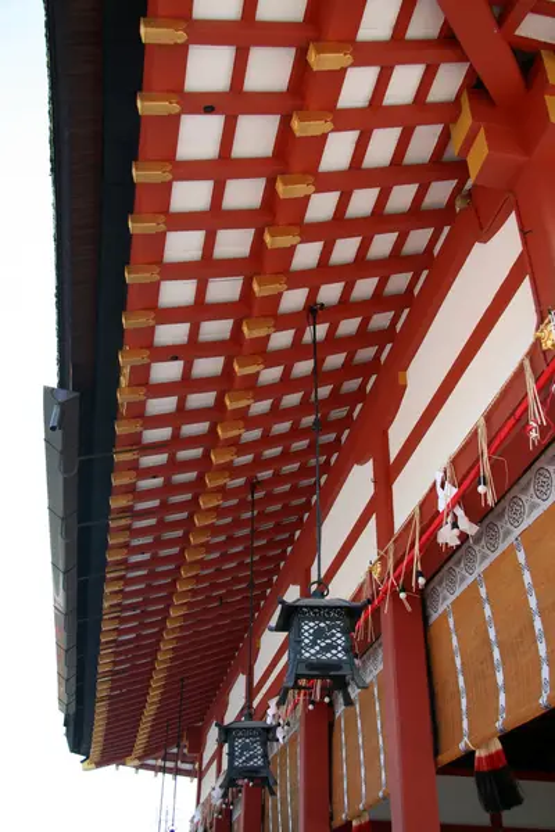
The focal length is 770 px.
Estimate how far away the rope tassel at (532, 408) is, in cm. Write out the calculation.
Endpoints: (528, 357), (535, 447)
Physical size ≈ 35.1 cm
Size in pixels = √((535 − 528)² + (447 − 357)²) = 90 px
Depth = focal length × physical size ÷ size in pixels = 770 × 35.1 ÷ 90 = 300.3 cm
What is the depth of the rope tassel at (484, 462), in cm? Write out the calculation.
Endpoints: (477, 422), (489, 507)
Physical size ≈ 37.5 cm
Size in pixels = √((489 − 477)² + (507 − 422)²) = 86 px
Depth = focal length × physical size ÷ size in pixels = 770 × 37.5 ÷ 86 = 335.8 cm
